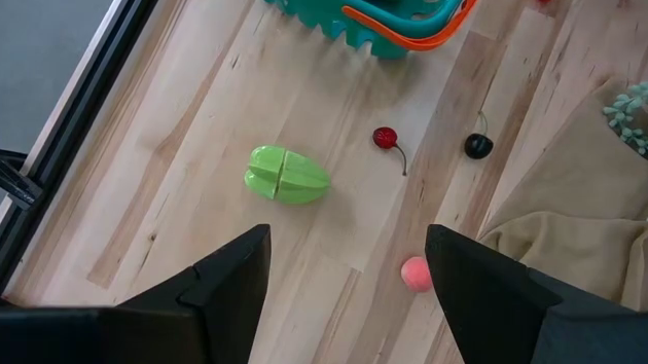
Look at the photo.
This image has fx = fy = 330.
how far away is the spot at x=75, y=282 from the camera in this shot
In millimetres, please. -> Looks like 328 millimetres.
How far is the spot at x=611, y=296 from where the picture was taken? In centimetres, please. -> Its depth is about 29.8 centimetres.
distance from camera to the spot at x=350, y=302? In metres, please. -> Somewhere near 0.323 metres.
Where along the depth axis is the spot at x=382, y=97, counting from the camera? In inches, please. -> Roughly 13.5 inches.
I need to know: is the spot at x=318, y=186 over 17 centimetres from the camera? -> Yes
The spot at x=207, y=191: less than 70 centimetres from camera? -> Yes
